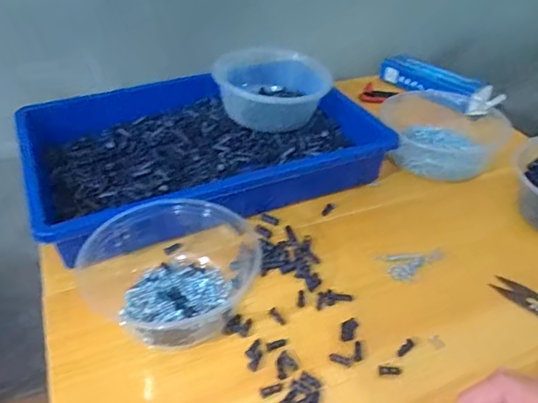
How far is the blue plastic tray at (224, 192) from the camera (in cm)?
56.2
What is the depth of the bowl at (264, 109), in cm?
62.8
